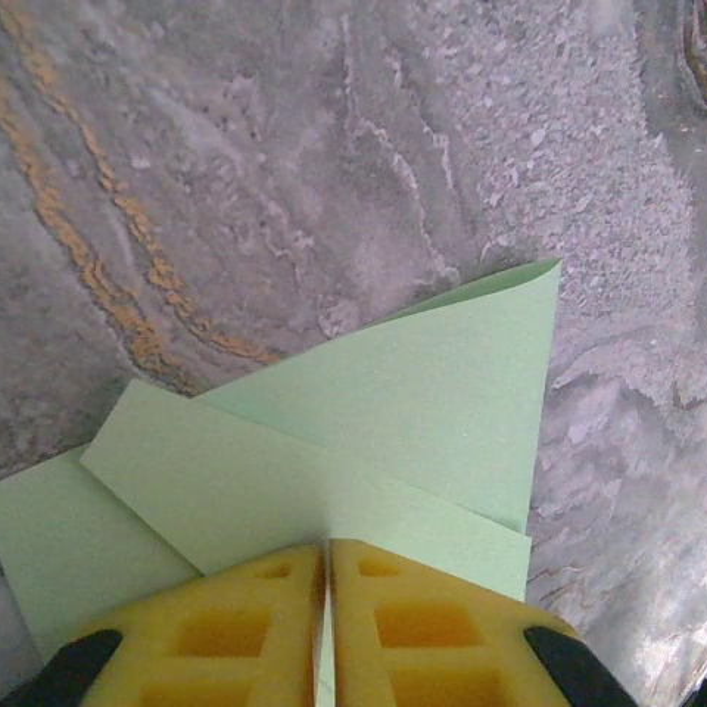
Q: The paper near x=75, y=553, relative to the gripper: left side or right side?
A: Left.
